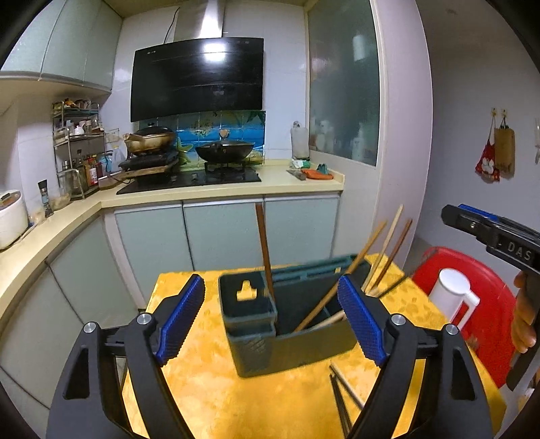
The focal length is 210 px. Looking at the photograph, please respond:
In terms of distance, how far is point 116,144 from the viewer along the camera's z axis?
109.3 centimetres

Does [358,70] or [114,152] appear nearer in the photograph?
[358,70]

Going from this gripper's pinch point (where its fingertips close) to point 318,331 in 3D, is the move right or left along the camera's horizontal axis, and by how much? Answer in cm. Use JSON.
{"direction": "right", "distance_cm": 6.2}

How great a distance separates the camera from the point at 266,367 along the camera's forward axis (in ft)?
0.838

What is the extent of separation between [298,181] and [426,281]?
29.29 inches

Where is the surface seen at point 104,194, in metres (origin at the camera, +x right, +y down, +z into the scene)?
(-0.879, -0.162, 0.847)

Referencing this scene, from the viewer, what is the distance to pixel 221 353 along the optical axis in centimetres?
30.4

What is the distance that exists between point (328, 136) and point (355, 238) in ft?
1.967

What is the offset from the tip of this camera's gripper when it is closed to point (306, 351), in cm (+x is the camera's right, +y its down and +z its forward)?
(5.4, 14.9, 12.7)

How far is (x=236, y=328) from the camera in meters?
0.204

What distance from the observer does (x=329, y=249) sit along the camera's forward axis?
3.695ft

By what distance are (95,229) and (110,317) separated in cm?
42.9

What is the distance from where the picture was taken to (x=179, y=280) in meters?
0.476

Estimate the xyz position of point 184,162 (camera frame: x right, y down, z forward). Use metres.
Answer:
(-0.579, -0.420, 1.292)

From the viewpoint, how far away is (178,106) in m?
1.021

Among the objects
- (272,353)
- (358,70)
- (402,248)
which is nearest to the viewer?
(272,353)

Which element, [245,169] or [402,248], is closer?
[402,248]

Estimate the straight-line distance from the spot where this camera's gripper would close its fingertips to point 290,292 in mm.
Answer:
134

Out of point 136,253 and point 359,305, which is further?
point 136,253

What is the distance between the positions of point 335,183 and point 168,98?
3.557 ft

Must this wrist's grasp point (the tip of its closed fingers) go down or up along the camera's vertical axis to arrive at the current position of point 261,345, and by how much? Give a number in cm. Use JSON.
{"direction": "down", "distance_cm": 11.1}

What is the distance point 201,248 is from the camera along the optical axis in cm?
96.0

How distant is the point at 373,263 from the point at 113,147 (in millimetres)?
1644

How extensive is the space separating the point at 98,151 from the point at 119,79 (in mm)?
541

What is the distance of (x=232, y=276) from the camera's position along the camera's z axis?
260mm

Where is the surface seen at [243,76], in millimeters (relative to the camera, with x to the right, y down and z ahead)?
(-156, -897, 1024)

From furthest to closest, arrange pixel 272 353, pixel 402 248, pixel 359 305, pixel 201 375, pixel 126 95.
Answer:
pixel 126 95 → pixel 402 248 → pixel 201 375 → pixel 272 353 → pixel 359 305
